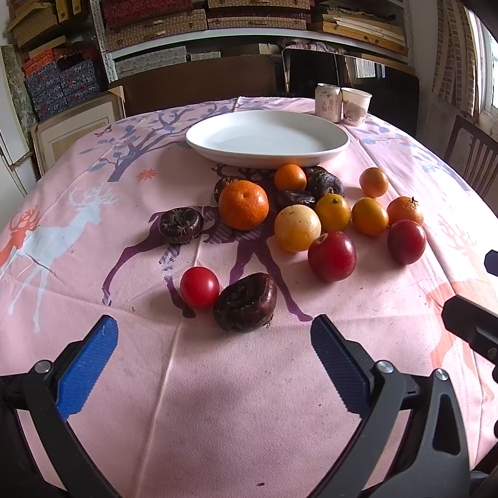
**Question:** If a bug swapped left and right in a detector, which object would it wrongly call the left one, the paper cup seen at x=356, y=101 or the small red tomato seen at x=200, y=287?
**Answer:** the paper cup

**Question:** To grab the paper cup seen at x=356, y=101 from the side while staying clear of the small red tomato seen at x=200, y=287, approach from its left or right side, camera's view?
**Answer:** right

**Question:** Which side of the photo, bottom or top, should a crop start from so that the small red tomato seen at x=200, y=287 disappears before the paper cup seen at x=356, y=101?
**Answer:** bottom

